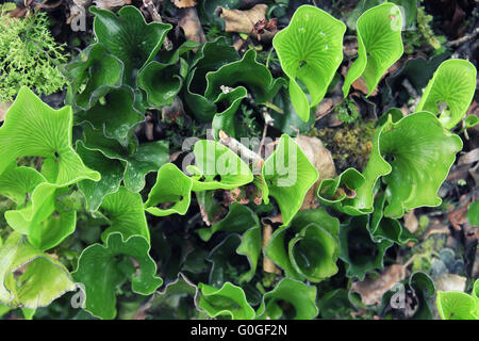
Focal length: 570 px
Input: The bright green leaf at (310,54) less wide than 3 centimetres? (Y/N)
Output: N
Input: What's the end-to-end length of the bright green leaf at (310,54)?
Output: 7.7 centimetres
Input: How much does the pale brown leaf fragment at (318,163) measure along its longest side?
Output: 5.2 centimetres
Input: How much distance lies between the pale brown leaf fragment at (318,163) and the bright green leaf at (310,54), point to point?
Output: 8.2 centimetres
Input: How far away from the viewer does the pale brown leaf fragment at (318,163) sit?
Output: 42.7 centimetres
